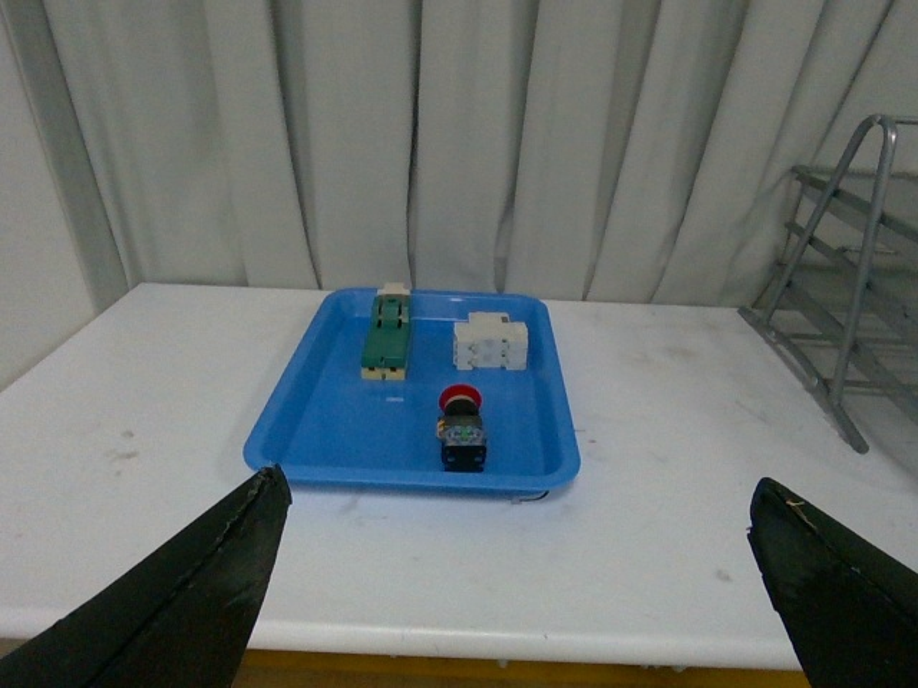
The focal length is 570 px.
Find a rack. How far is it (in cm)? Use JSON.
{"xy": [884, 218], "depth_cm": 50.6}
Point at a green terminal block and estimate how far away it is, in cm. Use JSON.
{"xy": [383, 361], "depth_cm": 57.1}
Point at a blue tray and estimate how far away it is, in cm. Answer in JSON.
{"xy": [336, 429], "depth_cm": 51.5}
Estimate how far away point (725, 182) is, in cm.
64.2
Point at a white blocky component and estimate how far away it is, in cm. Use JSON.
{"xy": [489, 340], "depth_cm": 59.1}
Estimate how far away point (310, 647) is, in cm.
35.1
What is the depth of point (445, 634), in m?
0.353
